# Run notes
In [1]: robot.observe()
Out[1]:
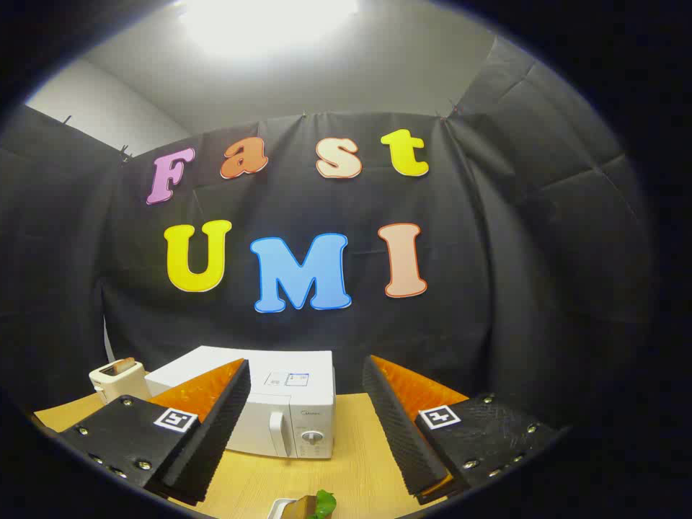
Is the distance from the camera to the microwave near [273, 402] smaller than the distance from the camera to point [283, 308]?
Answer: yes
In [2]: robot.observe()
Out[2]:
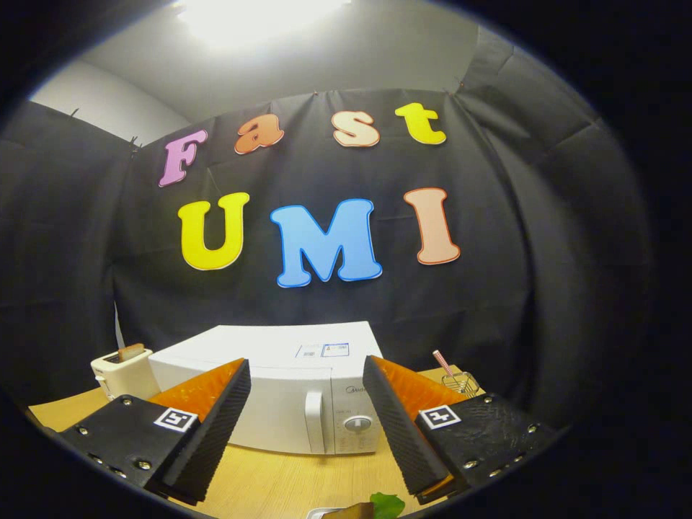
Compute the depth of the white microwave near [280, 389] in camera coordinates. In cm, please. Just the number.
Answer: 28.2
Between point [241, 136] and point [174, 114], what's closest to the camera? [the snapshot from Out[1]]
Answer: point [241, 136]
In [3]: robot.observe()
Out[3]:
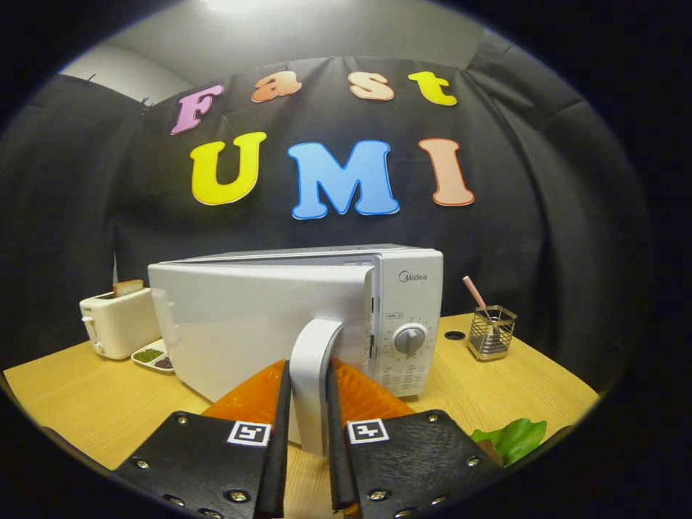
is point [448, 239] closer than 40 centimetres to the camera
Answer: no
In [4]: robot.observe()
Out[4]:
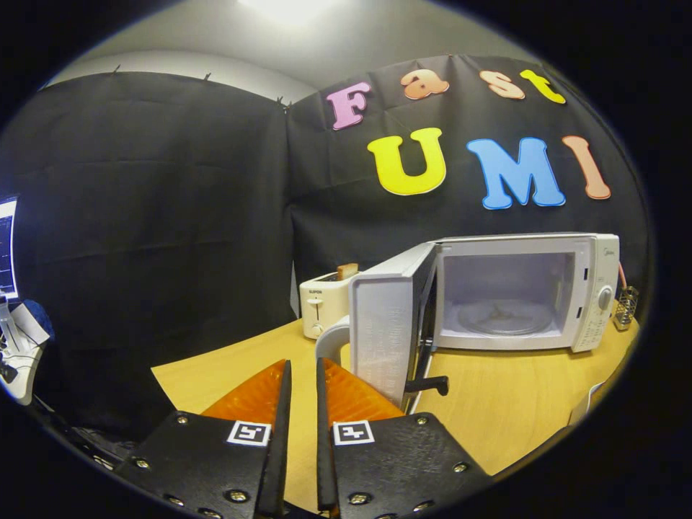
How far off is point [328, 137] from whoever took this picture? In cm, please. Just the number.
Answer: 100.8
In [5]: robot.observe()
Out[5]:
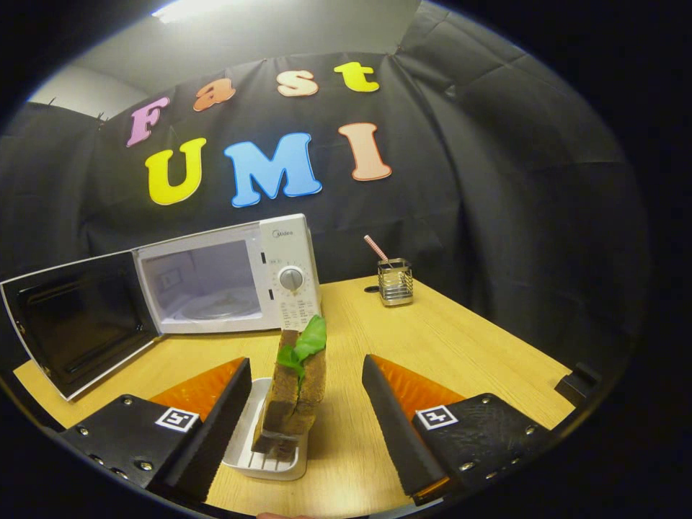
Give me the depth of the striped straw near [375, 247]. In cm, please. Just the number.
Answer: 61.1
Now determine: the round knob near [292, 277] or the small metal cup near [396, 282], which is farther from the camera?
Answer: small metal cup
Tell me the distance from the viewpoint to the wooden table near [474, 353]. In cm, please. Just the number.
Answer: 29.0
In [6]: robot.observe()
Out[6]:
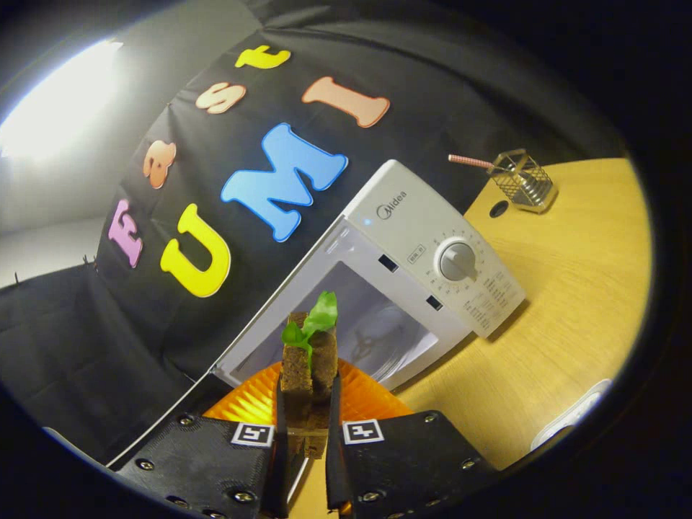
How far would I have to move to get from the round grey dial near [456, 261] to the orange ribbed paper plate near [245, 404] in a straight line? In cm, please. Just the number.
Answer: 20.9
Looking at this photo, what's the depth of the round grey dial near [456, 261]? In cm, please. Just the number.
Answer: 20.7
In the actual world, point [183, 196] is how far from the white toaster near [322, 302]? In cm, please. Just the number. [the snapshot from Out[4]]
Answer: 68.3
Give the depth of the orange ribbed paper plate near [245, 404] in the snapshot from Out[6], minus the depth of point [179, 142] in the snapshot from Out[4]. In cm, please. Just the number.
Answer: -57.4
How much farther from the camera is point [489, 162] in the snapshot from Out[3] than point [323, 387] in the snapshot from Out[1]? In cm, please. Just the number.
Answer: 28.5
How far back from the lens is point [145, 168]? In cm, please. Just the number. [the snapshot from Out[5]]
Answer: 69.1
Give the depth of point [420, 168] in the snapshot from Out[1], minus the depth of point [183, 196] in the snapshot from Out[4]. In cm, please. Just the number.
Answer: 18.9
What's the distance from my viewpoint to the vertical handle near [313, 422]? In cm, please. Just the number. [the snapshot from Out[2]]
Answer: 25.0
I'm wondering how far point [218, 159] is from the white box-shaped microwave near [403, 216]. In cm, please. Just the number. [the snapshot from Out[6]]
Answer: 74.2
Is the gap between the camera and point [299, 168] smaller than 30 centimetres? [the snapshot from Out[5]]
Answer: no
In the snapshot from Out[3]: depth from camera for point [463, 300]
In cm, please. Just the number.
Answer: 70.9
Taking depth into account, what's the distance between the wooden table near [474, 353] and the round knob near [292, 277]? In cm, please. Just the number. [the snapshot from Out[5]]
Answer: 33.5
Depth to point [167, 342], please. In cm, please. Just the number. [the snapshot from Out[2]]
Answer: 70.5
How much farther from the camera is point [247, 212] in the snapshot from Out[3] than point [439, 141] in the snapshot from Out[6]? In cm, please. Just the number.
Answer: 13.1
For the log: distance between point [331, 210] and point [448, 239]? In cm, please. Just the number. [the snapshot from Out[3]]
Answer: 39.0
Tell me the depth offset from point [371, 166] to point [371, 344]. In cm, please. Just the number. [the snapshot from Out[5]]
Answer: -47.0
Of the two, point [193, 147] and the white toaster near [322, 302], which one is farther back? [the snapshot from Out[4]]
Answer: point [193, 147]
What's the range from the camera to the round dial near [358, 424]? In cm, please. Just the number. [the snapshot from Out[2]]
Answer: 26.8
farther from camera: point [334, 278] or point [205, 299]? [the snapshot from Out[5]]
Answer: point [334, 278]
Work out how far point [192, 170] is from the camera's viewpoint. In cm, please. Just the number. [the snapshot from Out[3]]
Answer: 70.2
